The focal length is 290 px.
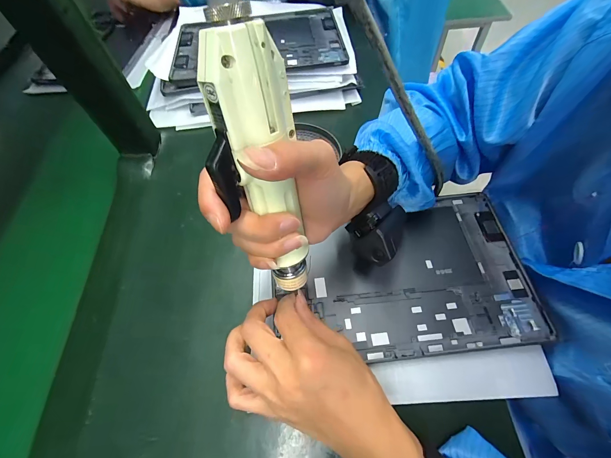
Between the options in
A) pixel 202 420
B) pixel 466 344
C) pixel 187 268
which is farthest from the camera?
pixel 187 268

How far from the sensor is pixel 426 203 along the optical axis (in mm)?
286

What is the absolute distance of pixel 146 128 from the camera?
36.2 centimetres

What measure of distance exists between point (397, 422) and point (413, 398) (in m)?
0.059

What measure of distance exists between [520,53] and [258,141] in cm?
24.1

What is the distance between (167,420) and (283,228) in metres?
0.196

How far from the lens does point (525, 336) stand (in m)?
0.262

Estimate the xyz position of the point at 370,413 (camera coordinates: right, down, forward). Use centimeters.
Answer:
(4.3, 12.2, 18.8)

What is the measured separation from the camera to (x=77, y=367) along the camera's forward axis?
265mm

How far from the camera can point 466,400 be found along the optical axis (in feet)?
0.787

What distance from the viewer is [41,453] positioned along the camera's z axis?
23.3 cm

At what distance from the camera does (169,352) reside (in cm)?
26.3

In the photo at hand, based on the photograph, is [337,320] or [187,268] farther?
[187,268]

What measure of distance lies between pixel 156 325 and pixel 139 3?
65.3cm

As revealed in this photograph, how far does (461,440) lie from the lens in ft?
0.709

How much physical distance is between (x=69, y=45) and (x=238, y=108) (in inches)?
9.99

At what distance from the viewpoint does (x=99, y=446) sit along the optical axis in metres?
0.226

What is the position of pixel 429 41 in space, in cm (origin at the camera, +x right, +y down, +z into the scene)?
(32.2, -49.0, 74.6)

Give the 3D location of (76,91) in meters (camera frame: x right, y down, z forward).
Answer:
(-0.240, -0.145, 0.301)

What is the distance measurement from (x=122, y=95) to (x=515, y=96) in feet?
1.312

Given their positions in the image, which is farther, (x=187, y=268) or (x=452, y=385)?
(x=187, y=268)

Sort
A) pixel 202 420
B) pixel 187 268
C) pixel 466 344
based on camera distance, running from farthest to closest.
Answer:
pixel 187 268, pixel 466 344, pixel 202 420
